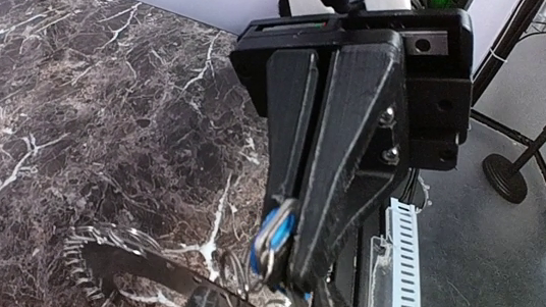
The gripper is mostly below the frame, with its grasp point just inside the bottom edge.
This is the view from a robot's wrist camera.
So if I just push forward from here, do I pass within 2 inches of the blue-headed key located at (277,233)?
yes
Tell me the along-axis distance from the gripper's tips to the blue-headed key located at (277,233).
Still 0.3 inches.
